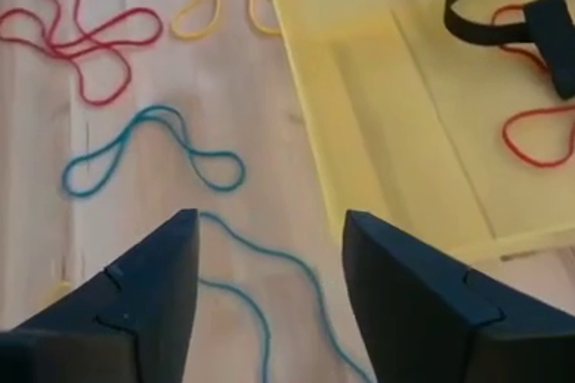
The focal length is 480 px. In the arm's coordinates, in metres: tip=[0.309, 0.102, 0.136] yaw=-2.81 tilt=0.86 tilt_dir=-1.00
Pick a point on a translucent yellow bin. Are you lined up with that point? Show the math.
Translucent yellow bin: at (411, 93)
Spot straight below the gripper: (332, 320)
Error right in the image ≈ 0.056 m
Error up in the image ≈ 0.125 m
Image right, in the arm's axes = (cos(yaw), sin(yaw)) = (cos(-2.81), sin(-2.81)) = (-0.946, -0.326)
Image up, in the arm's axes = (-sin(yaw), cos(yaw)) = (0.326, -0.946)
Move = error right × image right + error up × image up = 0.056 × (-0.946, -0.326) + 0.125 × (0.326, -0.946) = (-0.012, -0.137) m
New position = tip + move = (0.309, 0.102) + (-0.012, -0.137) = (0.297, -0.035) m
Distance to move = √((-0.012)² + (-0.137)²) = 0.138 m
Lined up (within 0.02 m)? 0.138 ≥ 0.02, so no
